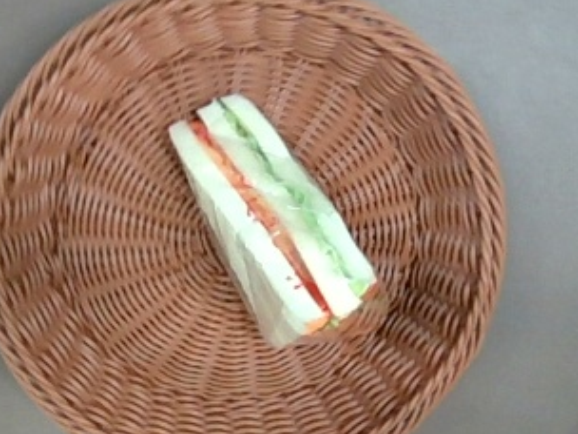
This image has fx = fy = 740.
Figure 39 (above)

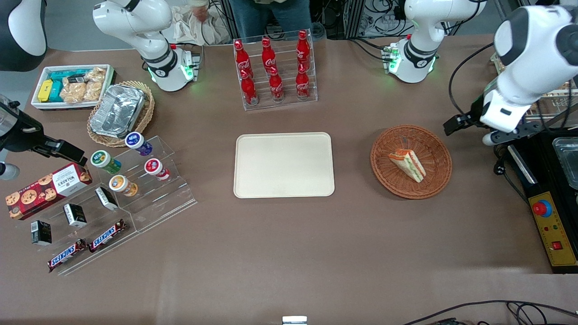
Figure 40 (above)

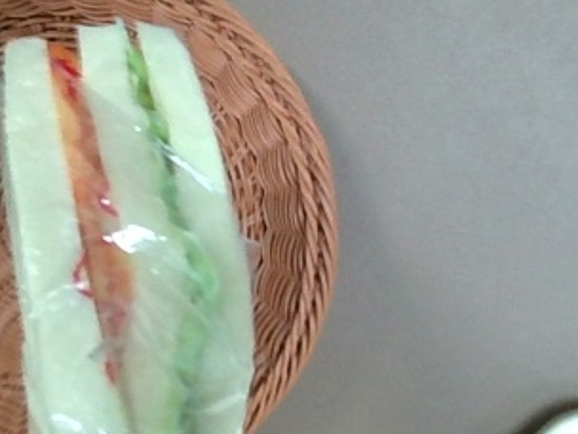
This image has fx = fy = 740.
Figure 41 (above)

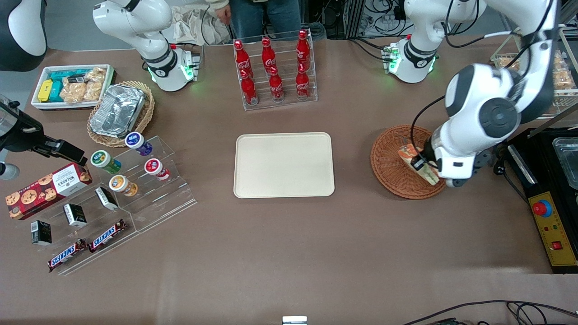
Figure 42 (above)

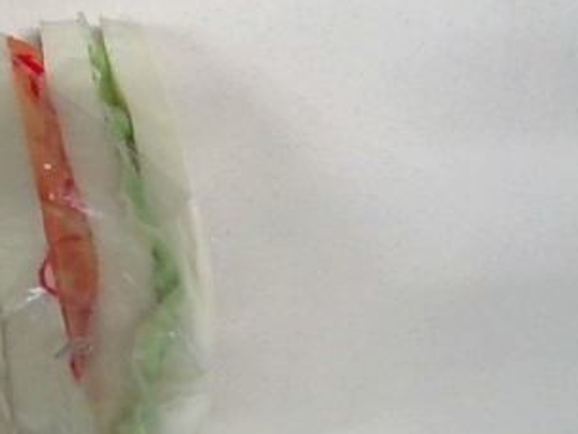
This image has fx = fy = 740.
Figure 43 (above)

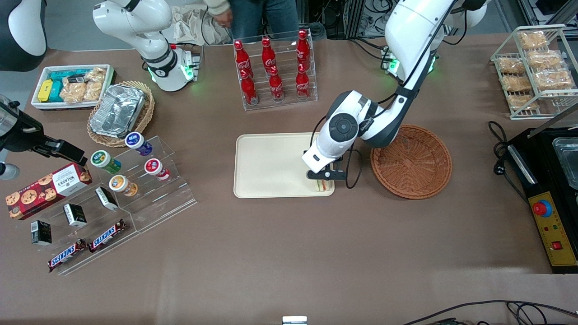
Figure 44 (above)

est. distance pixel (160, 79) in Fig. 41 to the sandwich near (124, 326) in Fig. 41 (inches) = 2.1
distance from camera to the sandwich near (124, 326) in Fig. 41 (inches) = 5.1
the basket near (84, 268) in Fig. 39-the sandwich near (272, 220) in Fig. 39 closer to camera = sandwich
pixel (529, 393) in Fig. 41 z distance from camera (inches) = 17.1
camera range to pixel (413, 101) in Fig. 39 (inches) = 16.2
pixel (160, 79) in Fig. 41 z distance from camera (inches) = 6.0
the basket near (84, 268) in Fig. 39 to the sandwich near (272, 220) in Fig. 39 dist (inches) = 5.6
